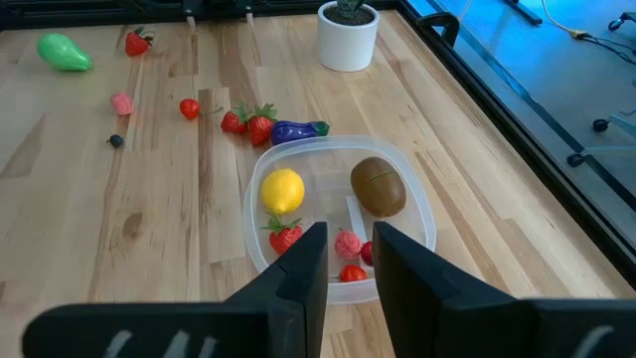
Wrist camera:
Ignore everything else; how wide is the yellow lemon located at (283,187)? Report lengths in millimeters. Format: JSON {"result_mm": 44}
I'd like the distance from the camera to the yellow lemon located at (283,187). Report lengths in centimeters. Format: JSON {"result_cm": 32.7}
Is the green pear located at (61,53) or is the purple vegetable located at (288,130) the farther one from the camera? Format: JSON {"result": "green pear"}
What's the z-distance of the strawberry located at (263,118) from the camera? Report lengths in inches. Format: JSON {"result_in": 15.8}
